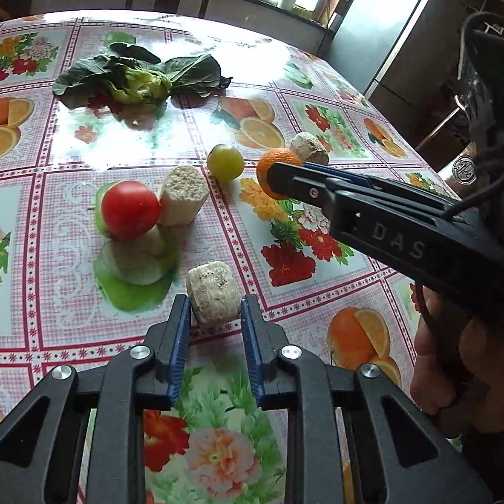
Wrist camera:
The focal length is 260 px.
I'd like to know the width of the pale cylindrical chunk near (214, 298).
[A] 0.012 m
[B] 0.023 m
B

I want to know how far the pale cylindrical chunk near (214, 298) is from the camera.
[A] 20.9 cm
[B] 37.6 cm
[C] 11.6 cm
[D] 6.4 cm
C

